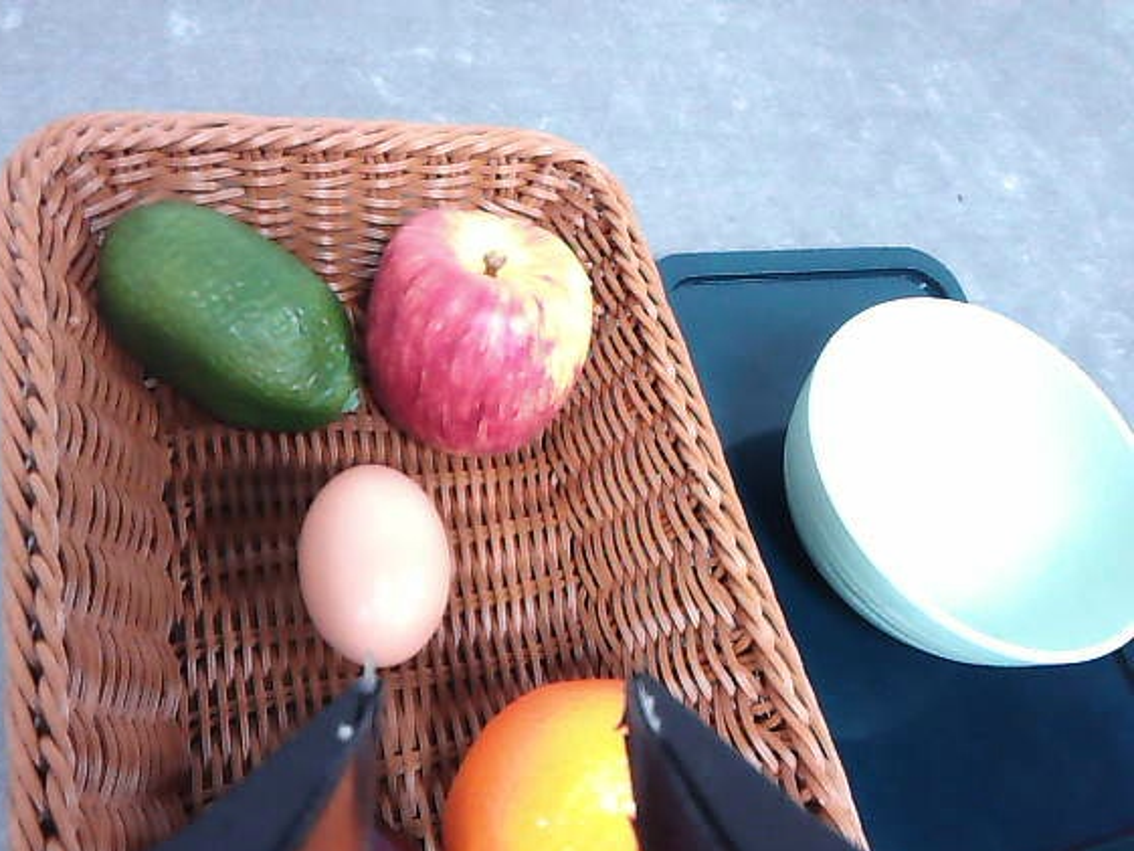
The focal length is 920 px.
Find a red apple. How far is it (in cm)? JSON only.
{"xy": [480, 302], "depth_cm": 26.1}
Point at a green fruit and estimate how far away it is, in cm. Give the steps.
Pixel: (207, 302)
Opposite edges: (184, 392), (279, 247)
Apparent size = √((279 - 184)² + (392 - 247)²) = 173 px
True size ≈ 5.2 cm
Distance from the camera = focal length × true size / apparent size = 920 × 5.2 / 173 = 27.7 cm
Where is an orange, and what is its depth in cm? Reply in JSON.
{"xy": [538, 837], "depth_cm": 21.6}
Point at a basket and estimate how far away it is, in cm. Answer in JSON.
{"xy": [166, 655], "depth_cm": 26.0}
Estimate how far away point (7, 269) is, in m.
0.246
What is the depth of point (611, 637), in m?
0.298
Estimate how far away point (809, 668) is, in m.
0.331
